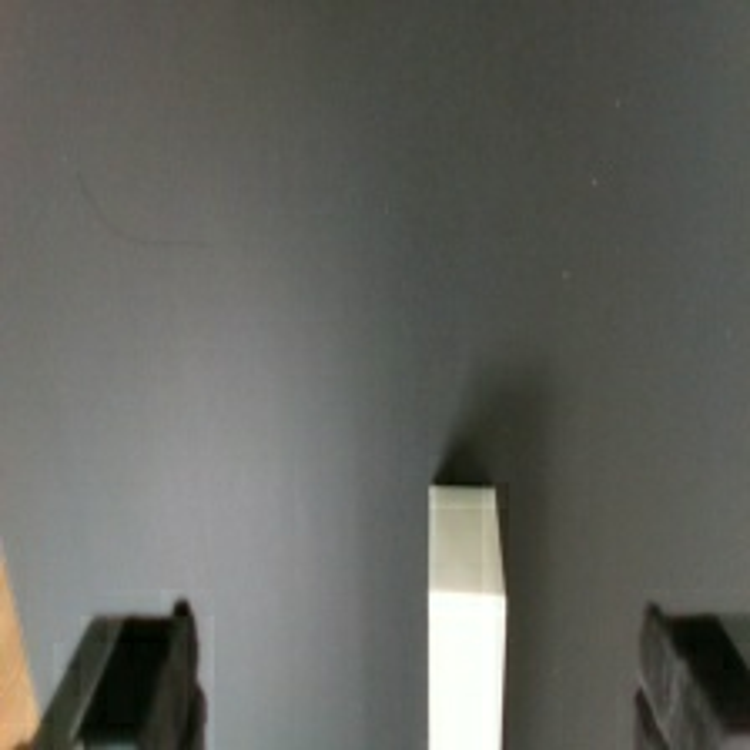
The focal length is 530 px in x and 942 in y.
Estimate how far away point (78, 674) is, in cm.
7.3
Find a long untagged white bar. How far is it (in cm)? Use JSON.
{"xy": [467, 580], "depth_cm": 14.7}
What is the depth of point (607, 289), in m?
0.149
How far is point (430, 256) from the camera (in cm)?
15.2
